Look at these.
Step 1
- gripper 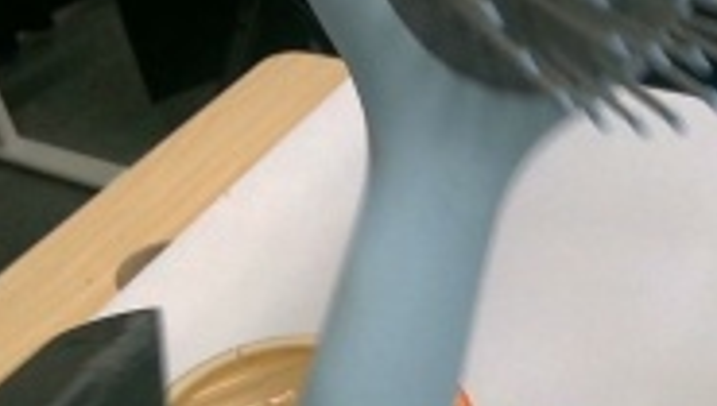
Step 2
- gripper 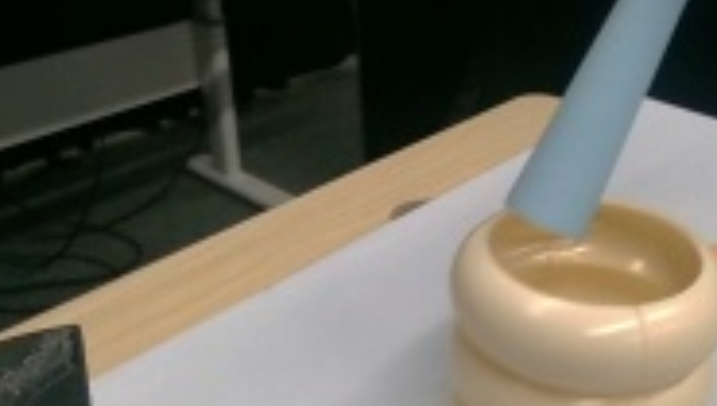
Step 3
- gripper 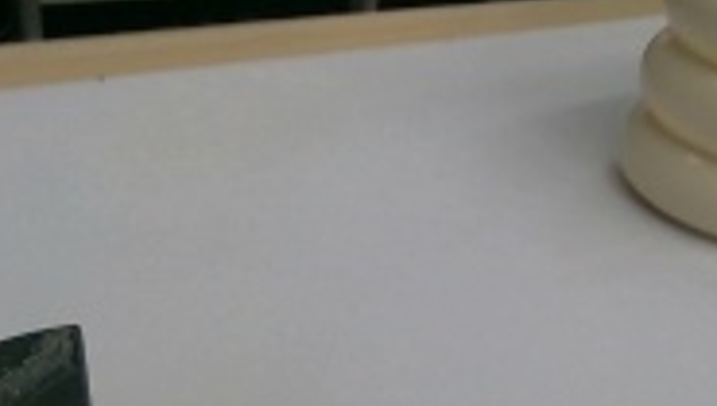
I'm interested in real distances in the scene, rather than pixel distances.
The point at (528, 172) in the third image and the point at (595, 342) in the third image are 11.2 centimeters apart.
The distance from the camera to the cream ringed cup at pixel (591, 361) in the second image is 27.1 centimeters.
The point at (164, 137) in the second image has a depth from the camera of 234.4 centimeters.
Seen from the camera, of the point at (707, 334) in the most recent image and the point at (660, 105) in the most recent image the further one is the point at (660, 105) in the most recent image.
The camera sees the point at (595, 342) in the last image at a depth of 26.7 centimeters.
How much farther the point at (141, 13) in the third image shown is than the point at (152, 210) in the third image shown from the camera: 162.7 centimeters.
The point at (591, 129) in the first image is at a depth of 50.7 centimeters.
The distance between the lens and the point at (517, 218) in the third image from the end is 45.0 centimeters.
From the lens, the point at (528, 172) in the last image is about 36.3 centimeters away.
